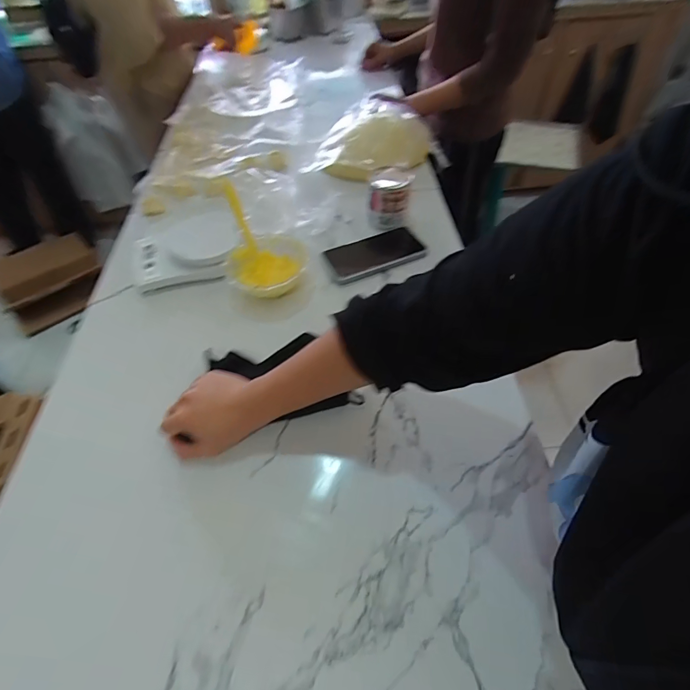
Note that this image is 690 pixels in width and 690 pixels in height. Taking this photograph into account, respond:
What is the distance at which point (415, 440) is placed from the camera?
0.456 metres

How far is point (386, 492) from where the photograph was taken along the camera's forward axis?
1.378 feet

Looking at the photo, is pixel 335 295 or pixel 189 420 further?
pixel 335 295

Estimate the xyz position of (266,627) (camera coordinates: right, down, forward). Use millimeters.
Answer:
(-70, 251, 354)

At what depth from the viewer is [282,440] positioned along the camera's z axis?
458mm

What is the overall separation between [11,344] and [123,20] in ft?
4.146

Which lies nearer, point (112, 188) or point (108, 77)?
point (108, 77)

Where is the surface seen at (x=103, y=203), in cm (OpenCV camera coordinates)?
(-108.2, -63.1, 178.5)

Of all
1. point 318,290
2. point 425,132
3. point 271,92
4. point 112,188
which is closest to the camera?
point 318,290

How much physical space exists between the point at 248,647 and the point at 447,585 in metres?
0.184

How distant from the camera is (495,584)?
365 millimetres

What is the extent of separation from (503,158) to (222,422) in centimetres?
136.5

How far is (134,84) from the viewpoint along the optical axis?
43.74 inches

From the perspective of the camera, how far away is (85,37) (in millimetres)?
1012

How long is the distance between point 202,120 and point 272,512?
2.782 ft

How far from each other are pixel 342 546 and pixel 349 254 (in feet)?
1.415

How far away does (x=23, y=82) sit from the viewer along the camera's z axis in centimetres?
134.4

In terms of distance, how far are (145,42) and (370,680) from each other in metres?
1.381

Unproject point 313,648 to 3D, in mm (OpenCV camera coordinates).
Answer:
(-28, 261, 344)

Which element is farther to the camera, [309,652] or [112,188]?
[112,188]

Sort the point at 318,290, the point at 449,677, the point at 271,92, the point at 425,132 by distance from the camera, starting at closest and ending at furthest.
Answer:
the point at 449,677, the point at 318,290, the point at 425,132, the point at 271,92

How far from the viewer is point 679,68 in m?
1.633

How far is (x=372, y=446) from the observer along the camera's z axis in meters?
0.454
